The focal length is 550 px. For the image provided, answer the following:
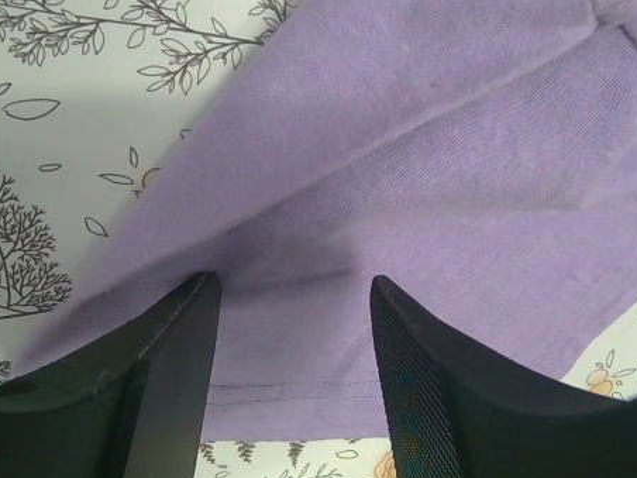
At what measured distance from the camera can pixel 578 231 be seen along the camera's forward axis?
0.584 ft

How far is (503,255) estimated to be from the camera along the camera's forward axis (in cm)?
17.5

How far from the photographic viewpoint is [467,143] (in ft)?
0.462

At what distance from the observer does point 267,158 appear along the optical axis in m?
0.130

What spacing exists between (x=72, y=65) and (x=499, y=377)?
101 millimetres

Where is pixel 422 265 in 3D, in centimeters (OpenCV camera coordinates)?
(3.1, 0.8, 16.7)

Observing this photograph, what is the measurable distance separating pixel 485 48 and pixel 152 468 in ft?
0.354

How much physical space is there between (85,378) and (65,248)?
0.067m

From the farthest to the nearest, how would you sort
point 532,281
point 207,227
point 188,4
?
point 532,281, point 207,227, point 188,4

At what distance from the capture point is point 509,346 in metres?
0.199

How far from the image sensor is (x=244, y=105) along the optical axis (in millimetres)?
125

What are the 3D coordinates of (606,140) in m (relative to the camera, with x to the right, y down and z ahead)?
(0.079, -0.027, 0.153)

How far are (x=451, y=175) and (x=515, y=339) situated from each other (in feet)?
0.267

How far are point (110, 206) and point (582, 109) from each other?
0.399 ft

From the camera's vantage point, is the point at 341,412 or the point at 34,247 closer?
the point at 34,247

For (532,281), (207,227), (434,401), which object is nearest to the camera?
(434,401)

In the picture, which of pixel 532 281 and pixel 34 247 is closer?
pixel 34 247

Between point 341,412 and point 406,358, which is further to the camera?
point 341,412

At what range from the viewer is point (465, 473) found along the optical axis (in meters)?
0.065

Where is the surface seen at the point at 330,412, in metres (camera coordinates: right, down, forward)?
(0.004, 0.059, 0.190)

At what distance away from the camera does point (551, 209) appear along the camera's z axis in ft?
0.552

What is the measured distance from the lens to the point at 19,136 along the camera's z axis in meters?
0.117

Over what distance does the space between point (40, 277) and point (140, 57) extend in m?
0.061
